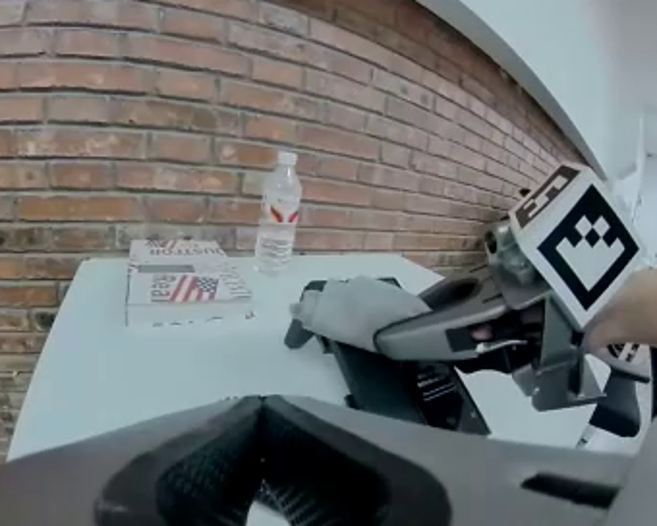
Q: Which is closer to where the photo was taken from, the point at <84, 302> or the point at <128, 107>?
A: the point at <84, 302>
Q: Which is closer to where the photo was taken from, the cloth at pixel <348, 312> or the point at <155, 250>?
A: the cloth at pixel <348, 312>
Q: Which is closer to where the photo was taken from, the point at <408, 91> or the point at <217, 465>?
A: the point at <217, 465>
